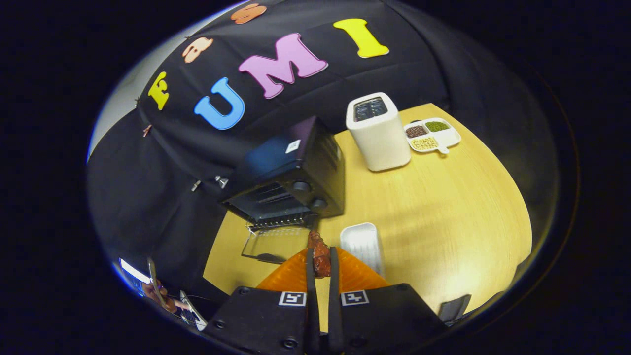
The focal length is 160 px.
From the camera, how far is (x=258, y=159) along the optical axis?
0.393 metres

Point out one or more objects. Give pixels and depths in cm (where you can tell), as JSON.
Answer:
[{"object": "tabletop", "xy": [443, 207], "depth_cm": 24.2}, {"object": "food", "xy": [320, 254]}]

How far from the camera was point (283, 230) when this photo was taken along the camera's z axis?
1.477 feet

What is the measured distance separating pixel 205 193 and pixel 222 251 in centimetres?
70.3

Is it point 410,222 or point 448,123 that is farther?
point 448,123

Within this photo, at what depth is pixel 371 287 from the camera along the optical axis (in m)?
0.071

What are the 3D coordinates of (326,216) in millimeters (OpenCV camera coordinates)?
(13, 88, 377)

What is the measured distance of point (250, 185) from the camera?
1.051 feet

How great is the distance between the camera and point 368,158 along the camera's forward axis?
0.369 metres

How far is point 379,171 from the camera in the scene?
0.402m

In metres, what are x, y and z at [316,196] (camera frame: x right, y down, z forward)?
(-0.007, 0.028, 0.315)

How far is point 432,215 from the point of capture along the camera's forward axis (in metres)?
0.249

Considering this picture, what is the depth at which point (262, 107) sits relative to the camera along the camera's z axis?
2.242 ft

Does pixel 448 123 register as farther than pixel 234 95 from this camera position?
No

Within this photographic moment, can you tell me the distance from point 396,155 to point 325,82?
1.709 ft

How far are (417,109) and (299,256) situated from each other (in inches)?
26.91

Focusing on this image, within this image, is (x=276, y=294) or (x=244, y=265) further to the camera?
(x=244, y=265)

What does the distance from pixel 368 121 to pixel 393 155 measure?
0.106 m
